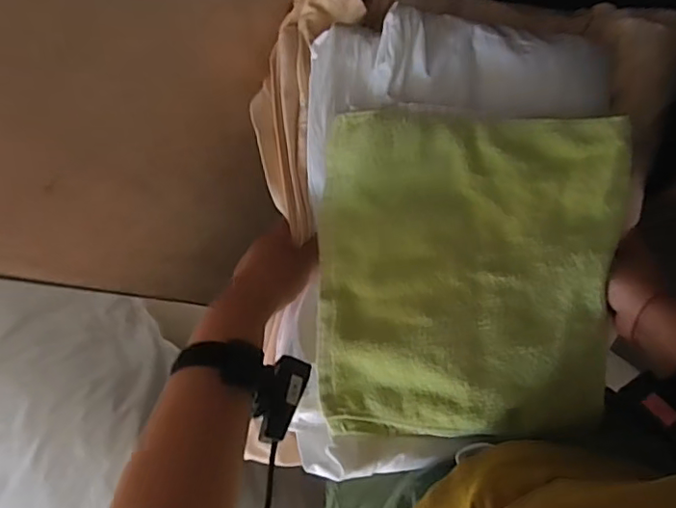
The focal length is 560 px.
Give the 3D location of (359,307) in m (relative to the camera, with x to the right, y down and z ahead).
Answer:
(0.020, 0.049, 0.503)

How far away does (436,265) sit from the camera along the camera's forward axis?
0.49 m

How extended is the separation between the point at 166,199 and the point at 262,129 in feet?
0.55

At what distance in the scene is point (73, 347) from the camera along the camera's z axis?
0.94 m

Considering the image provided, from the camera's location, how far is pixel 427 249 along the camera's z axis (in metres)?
0.50

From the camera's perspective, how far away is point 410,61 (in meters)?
0.53

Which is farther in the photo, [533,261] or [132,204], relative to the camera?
[132,204]

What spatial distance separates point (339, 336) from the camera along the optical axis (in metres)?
0.51

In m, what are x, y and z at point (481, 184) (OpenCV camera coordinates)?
(0.129, -0.061, 0.494)

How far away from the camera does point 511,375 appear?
476 millimetres

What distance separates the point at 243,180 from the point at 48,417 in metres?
0.46

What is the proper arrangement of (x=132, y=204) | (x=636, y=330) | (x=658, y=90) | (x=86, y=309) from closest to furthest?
(x=636, y=330) → (x=658, y=90) → (x=132, y=204) → (x=86, y=309)

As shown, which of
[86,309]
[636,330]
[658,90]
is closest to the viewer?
[636,330]

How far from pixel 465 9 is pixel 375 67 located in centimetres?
16.4

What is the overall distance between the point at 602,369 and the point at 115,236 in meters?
0.54

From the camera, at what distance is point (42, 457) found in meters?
0.82

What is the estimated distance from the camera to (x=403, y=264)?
498mm

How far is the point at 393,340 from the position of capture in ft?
1.61

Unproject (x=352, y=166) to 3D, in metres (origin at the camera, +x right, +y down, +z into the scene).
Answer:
(0.014, -0.079, 0.514)

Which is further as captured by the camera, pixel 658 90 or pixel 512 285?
pixel 658 90

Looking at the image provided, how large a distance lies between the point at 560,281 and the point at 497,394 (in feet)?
0.38

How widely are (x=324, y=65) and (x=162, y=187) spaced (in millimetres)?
243

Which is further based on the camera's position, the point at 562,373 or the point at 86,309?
the point at 86,309
